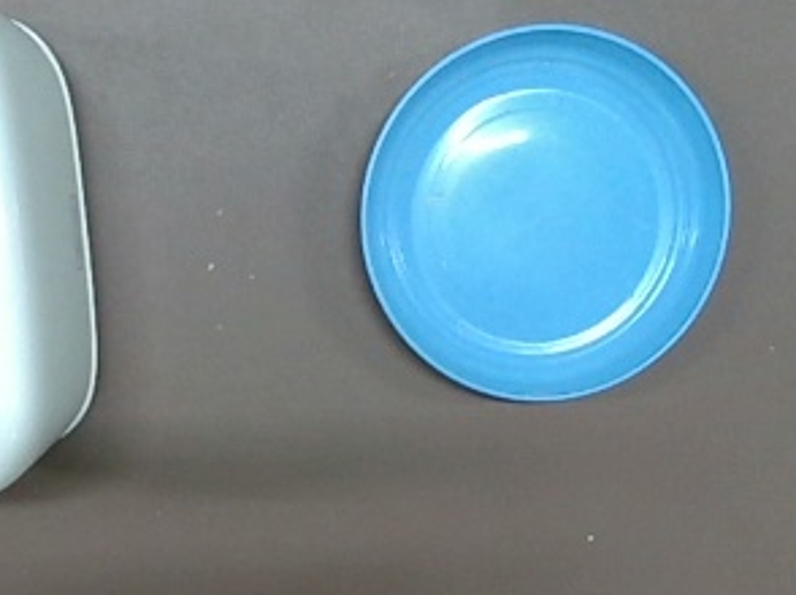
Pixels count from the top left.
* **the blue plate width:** 19.6 centimetres.
